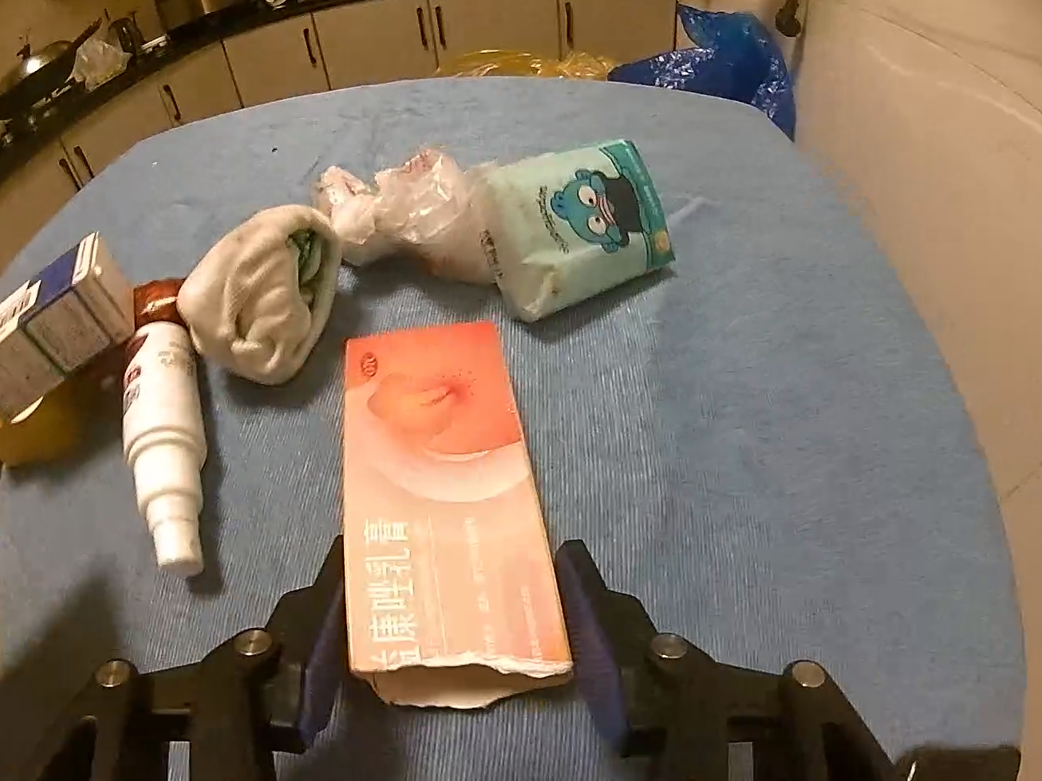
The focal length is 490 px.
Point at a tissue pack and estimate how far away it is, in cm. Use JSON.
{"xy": [578, 231], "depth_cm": 15.7}
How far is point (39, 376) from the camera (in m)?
0.136
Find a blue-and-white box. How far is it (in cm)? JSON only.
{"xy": [47, 327], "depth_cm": 12.7}
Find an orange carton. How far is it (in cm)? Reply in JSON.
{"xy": [442, 479], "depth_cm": 11.7}
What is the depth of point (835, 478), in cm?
12.5
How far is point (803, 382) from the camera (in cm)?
14.8
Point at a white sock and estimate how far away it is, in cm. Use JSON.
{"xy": [266, 295], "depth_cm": 14.3}
